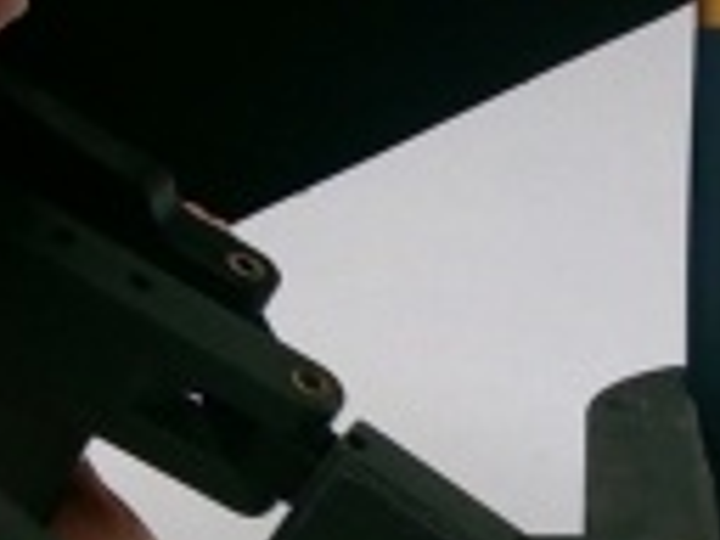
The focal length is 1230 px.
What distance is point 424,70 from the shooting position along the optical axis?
1.43 m

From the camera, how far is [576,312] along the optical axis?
0.39m

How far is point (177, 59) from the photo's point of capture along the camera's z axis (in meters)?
1.29

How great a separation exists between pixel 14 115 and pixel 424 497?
0.224ft

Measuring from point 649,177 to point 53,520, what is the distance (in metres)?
0.33

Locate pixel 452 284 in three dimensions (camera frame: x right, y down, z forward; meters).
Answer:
(0.034, 0.005, 0.435)

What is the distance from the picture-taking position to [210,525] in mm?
352

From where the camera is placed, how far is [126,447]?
0.530 ft

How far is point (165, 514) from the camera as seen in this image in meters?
0.37

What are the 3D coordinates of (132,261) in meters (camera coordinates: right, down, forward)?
(-0.026, -0.001, 0.157)

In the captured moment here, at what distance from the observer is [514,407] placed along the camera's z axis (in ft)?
1.15

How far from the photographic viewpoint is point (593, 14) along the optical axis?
1.53 m

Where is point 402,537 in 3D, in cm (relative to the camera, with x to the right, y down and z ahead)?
(0.5, 3.2, 14.9)

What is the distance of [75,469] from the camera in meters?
0.17
